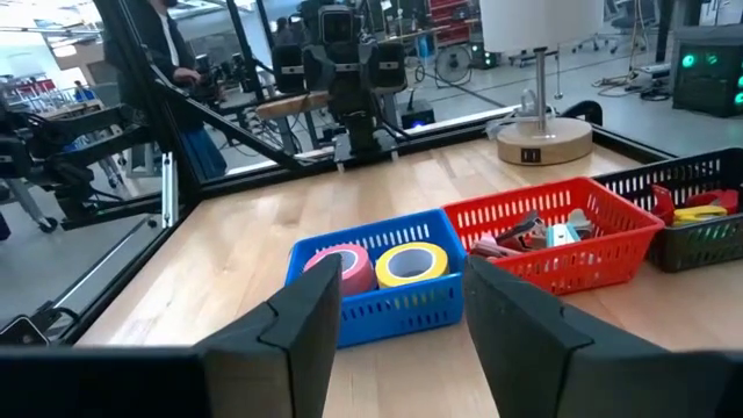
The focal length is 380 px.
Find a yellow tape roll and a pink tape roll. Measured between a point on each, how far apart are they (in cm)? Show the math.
Yellow tape roll: at (413, 261), depth ≈ 32.6 cm
Pink tape roll: at (360, 278), depth ≈ 32.3 cm
Gap across the image ≈ 4.8 cm
Depth gap = 32.6 - 32.3 = 0.3 cm
Straight-line distance = sqrt(gap across the image^2 + depth gap^2) = sqrt(4.8^2 + 0.3^2) = 4.8 cm
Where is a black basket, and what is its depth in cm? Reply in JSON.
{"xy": [700, 244], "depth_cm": 29.4}
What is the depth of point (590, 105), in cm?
66.7
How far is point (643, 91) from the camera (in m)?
3.46
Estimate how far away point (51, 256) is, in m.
2.81
